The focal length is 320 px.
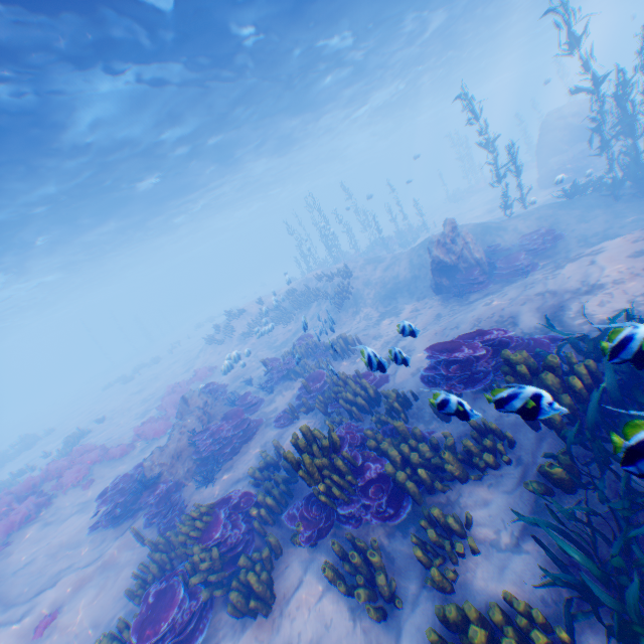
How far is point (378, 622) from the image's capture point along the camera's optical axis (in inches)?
177

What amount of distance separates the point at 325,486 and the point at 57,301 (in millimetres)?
59643

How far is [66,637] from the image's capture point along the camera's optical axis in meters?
6.97

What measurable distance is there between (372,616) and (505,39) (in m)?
47.7

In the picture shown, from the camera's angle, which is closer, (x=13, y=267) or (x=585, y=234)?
(x=585, y=234)

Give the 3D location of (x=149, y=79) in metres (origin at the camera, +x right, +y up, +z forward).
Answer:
(-6.51, 9.13, 12.15)

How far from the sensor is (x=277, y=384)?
1415cm

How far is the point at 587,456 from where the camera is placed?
4.34m

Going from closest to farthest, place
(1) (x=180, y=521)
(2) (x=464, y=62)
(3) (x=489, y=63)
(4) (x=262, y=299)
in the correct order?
(1) (x=180, y=521) → (4) (x=262, y=299) → (2) (x=464, y=62) → (3) (x=489, y=63)

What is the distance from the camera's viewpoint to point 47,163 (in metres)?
14.0

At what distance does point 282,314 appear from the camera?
877 inches

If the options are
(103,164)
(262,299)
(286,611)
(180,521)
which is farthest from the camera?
(262,299)

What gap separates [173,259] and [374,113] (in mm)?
54531

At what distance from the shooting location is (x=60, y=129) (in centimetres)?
1230

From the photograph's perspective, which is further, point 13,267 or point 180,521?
point 13,267

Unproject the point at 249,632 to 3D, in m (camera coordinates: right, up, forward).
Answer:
(-1.22, -5.19, 5.39)

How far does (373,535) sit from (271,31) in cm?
1739

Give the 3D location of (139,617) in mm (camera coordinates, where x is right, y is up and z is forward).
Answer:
(-3410, -5514, 6012)

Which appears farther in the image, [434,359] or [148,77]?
[148,77]

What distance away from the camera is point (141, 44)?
10375mm

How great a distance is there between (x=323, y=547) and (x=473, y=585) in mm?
2694

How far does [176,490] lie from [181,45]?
1483cm

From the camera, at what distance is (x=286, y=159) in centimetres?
3531
